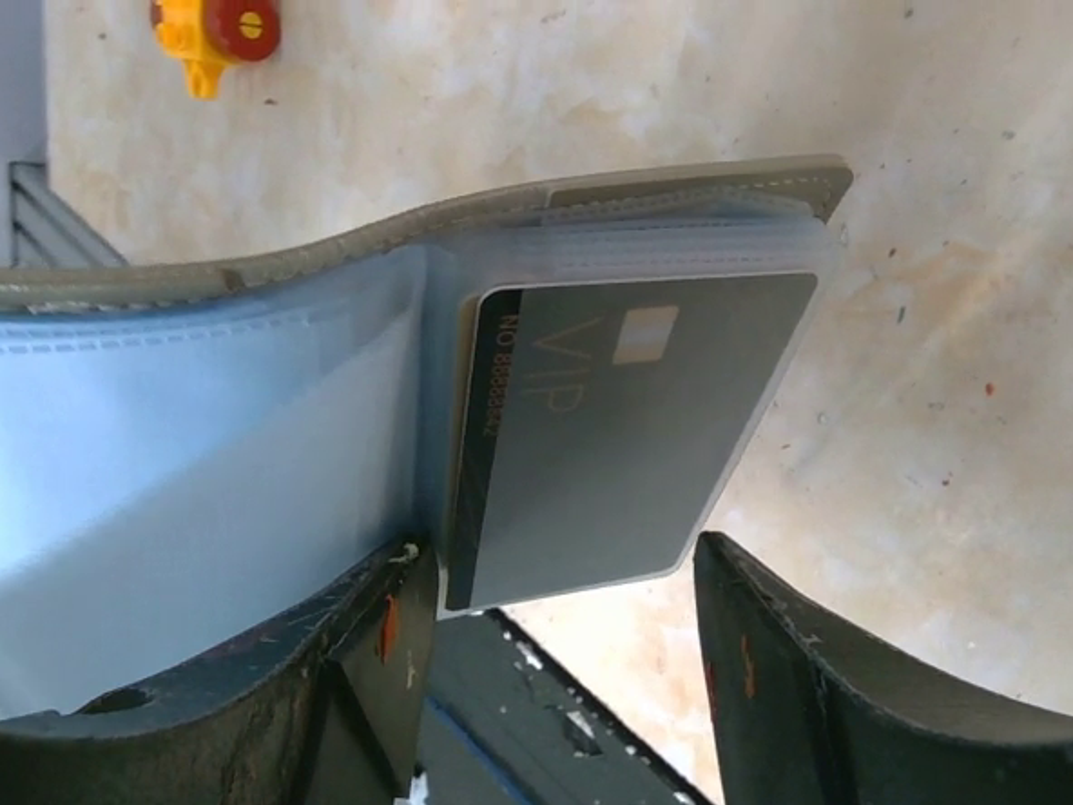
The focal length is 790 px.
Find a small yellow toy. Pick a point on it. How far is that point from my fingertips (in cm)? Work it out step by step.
Where the fingertips would meet: pixel (559, 549), depth ≈ 14.9 cm
Small yellow toy: pixel (241, 37), depth ≈ 31.3 cm
Forward = object depth - fingertip depth = 31.3 - 14.9 = 16.4 cm
Right of the fingertips ≈ -13.3 cm
Down from the fingertips ≈ -18.3 cm
Distance = √(forward² + right² + down²) = √(16.4² + (-13.3)² + (-18.3)²) = 27.9 cm
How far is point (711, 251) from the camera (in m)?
0.115
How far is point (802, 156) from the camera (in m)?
0.195
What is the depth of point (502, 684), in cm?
31.0
